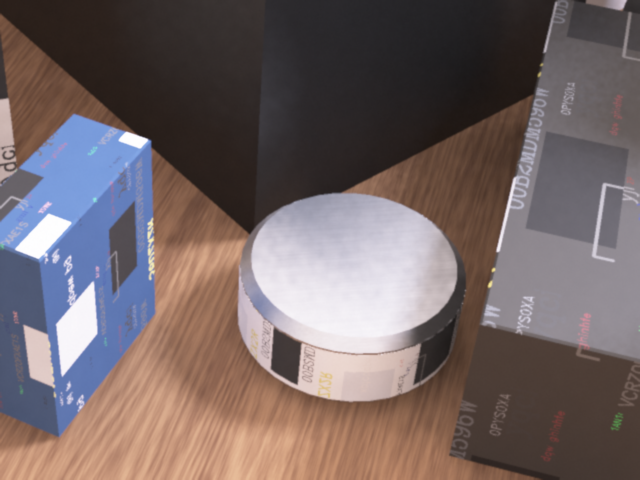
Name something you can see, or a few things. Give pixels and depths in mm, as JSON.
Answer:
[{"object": "box", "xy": [73, 269], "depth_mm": 403}]

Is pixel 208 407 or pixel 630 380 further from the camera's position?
pixel 208 407

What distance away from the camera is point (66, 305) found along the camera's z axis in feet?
1.335

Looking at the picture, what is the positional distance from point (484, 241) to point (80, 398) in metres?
0.186

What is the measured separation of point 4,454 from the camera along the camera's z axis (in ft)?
1.415

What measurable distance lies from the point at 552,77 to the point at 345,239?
0.109 m

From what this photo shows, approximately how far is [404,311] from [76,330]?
4.55 inches

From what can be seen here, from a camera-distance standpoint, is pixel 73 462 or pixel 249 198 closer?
pixel 73 462

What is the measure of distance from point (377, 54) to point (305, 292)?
4.44 inches

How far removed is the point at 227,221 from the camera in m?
0.527

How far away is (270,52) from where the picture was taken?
1.509ft

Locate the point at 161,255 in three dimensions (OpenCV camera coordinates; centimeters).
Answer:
(-6.5, 0.6, 50.9)

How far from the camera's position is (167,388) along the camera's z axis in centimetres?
45.8

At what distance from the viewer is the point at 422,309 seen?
448mm

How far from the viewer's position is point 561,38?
1.708 ft

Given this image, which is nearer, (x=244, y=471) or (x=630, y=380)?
(x=630, y=380)

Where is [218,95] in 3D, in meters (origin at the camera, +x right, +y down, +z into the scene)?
(-0.040, -0.057, 0.495)

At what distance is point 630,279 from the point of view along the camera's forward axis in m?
0.416
